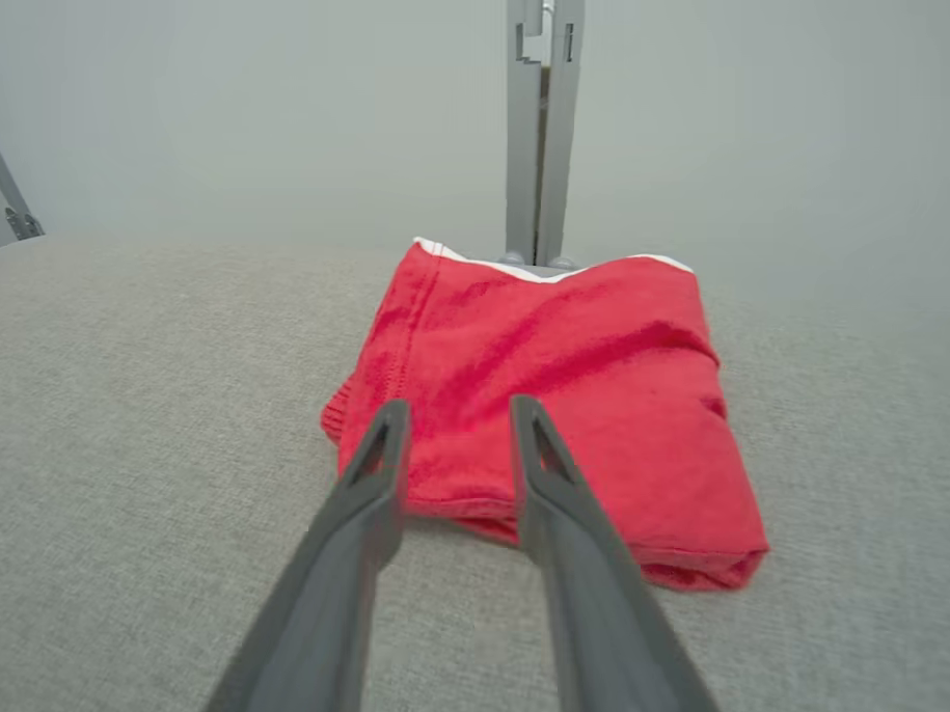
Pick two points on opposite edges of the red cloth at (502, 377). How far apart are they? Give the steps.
Real size ≈ 14.8 cm
Endpoints: (366, 340), (734, 442)
Apparent size = √((734 - 366)² + (442 - 340)²) = 382 px
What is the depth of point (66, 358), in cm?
31.0
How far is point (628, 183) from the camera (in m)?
0.594
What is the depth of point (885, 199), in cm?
51.4
